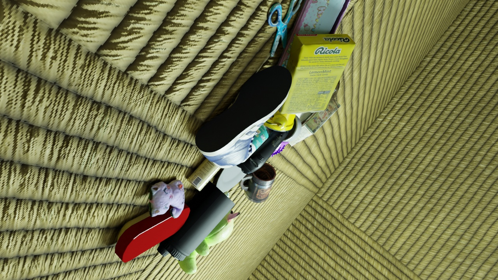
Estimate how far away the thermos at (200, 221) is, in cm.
84.3
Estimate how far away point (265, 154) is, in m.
0.850
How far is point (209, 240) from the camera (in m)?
0.876
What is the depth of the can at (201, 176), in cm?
76.8
